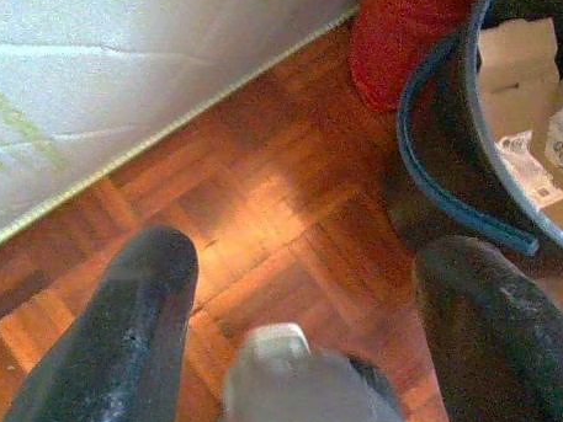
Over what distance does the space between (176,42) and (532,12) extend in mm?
317

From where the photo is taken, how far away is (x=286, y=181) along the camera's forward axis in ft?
2.026

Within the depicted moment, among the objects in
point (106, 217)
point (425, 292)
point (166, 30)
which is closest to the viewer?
point (425, 292)

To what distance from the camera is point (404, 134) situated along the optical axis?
0.449 m

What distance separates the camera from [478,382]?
0.247 feet

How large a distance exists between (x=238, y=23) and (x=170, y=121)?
15.8 centimetres

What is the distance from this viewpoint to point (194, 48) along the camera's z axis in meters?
0.483

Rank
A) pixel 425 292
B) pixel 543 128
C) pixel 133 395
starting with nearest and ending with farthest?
pixel 133 395 → pixel 425 292 → pixel 543 128

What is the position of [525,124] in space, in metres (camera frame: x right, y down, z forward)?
(0.237, -0.084, 0.492)

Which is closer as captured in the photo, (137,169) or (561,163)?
(561,163)

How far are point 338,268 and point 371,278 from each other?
42 mm

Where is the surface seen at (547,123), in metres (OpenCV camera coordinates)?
(0.263, -0.086, 0.501)

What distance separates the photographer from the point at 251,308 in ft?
1.900

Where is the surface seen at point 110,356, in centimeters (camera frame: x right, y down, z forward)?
(-2.1, 1.8, 6.0)

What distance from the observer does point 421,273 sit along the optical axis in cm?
10.0

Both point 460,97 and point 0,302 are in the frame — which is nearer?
point 460,97

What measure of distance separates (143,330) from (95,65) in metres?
0.377

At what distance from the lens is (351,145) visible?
2.093 feet

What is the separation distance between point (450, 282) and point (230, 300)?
0.507 m

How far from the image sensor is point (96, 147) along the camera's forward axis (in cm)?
52.4

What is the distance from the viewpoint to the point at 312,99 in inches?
25.38

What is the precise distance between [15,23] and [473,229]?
33.8cm

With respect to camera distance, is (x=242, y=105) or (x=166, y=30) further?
(x=242, y=105)
